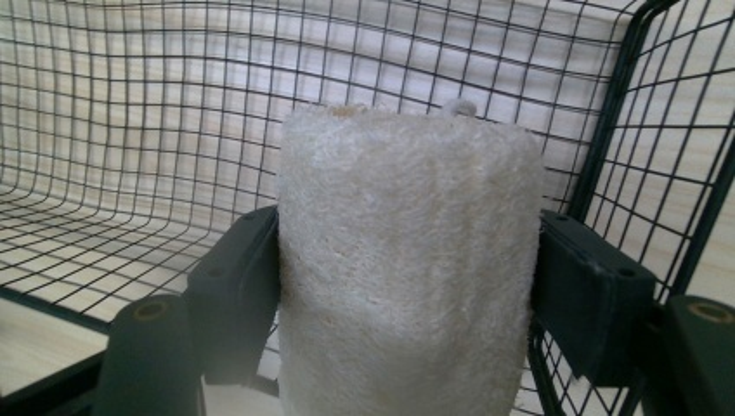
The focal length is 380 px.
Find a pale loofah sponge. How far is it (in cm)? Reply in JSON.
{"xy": [409, 205], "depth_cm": 6.7}
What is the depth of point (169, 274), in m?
0.226
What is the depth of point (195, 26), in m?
0.189
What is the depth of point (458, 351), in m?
0.075
